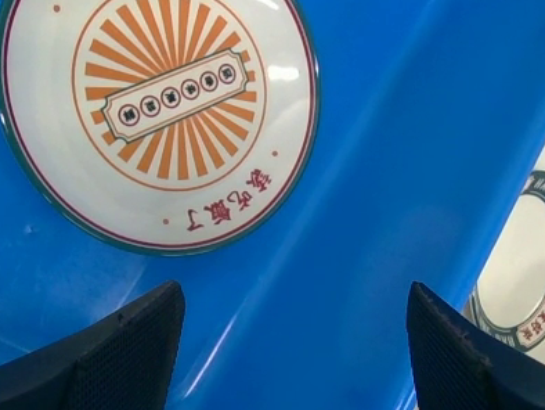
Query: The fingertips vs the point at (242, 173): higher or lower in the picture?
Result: lower
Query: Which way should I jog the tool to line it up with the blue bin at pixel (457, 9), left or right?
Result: right
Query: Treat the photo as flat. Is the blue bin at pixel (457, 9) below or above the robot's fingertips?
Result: above
